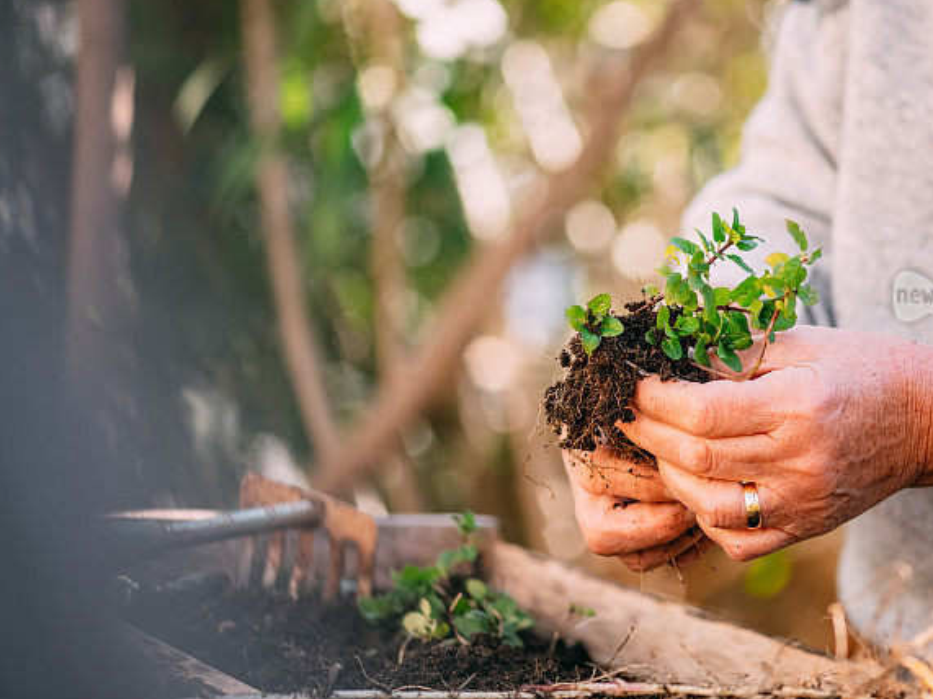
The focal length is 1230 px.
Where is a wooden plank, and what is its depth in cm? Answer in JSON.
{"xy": [660, 629], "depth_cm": 58.8}
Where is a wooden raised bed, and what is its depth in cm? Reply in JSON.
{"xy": [551, 600], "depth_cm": 62.5}
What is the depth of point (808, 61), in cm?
71.0
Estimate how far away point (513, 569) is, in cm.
64.5
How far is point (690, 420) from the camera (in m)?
0.488
